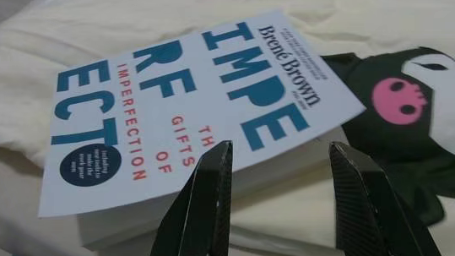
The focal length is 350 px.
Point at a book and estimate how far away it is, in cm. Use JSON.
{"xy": [185, 102], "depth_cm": 24.4}
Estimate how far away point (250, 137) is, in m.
0.220
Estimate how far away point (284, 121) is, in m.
0.223
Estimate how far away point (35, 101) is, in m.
0.268
